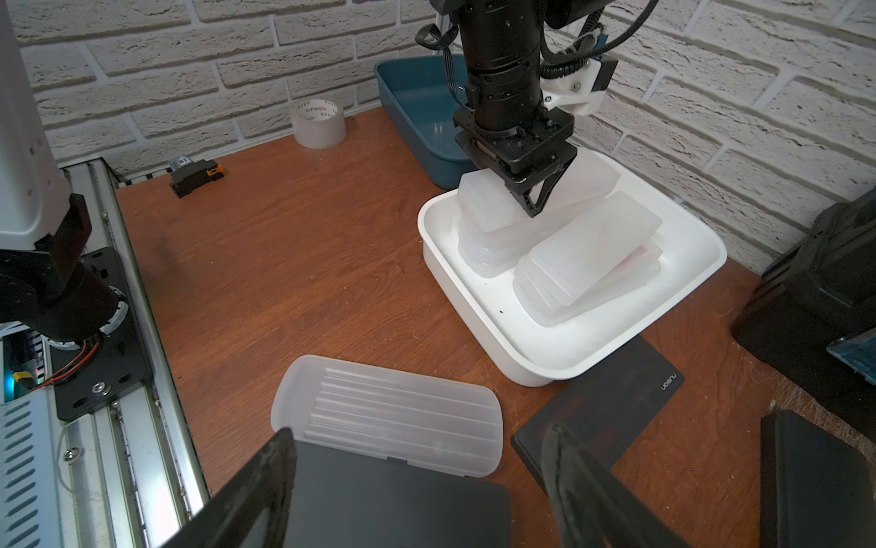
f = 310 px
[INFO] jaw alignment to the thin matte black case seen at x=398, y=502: left: 2.1 centimeters and down: 17.7 centimeters
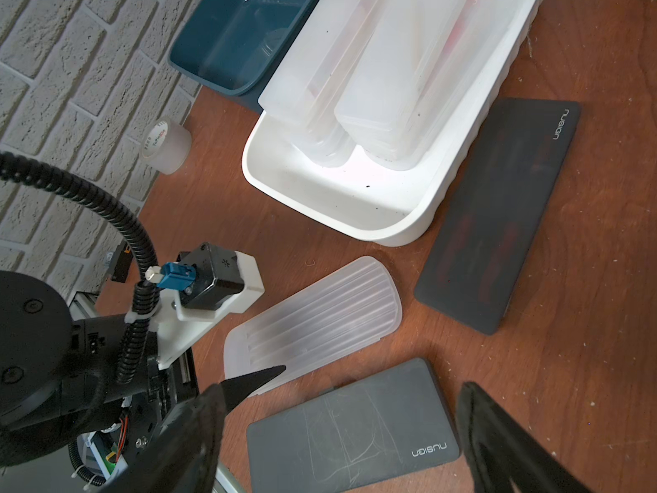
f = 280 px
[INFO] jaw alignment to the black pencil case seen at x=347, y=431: right: 0.3 centimeters and down: 14.9 centimeters
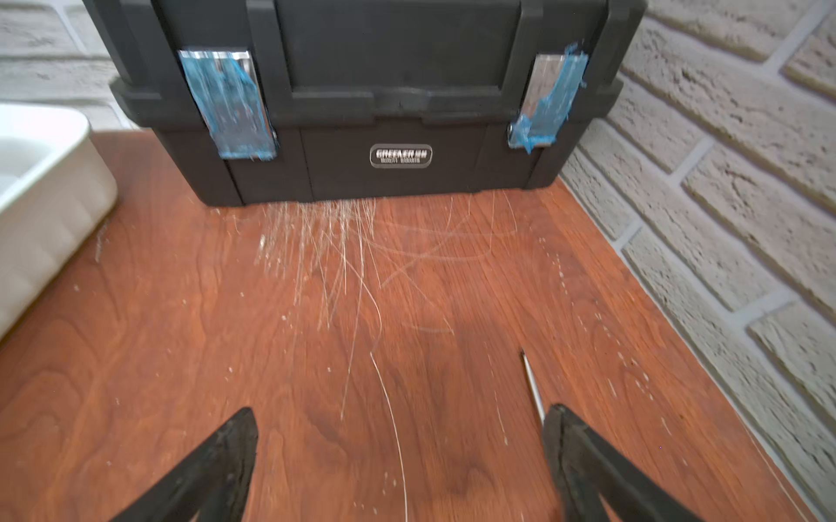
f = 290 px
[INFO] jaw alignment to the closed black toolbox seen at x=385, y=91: left: 1.6 centimeters and up: 9.3 centimeters
